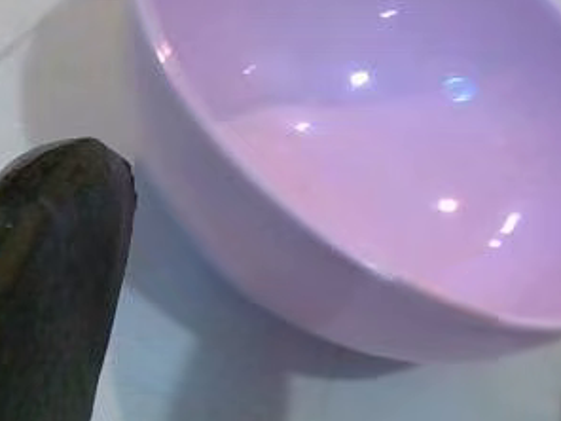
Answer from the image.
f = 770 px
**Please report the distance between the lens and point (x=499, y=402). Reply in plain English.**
The z-distance from the camera to point (x=499, y=402) is 0.190 m.

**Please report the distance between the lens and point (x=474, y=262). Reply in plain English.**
The z-distance from the camera to point (x=474, y=262) is 0.206 m.

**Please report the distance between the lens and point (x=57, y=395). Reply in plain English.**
The z-distance from the camera to point (x=57, y=395) is 0.082 m.

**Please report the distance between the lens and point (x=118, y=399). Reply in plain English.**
The z-distance from the camera to point (x=118, y=399) is 0.156 m.

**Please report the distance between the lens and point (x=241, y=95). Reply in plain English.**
The z-distance from the camera to point (x=241, y=95) is 0.213 m.

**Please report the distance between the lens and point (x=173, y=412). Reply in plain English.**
The z-distance from the camera to point (x=173, y=412) is 0.158 m.

